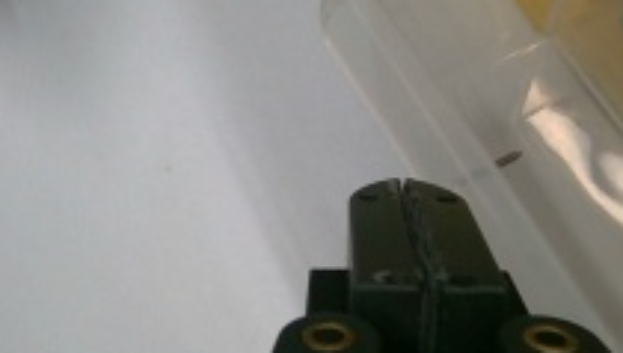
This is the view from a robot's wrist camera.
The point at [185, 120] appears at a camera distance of 25.0cm.
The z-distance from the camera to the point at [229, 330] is 22.1cm.
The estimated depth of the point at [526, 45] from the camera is 24.1cm.
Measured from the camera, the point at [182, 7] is 26.8cm away.
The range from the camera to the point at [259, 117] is 24.7cm.
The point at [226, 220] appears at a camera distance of 23.5cm.
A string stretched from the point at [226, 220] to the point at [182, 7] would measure 9.4cm.
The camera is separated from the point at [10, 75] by 26.6cm.
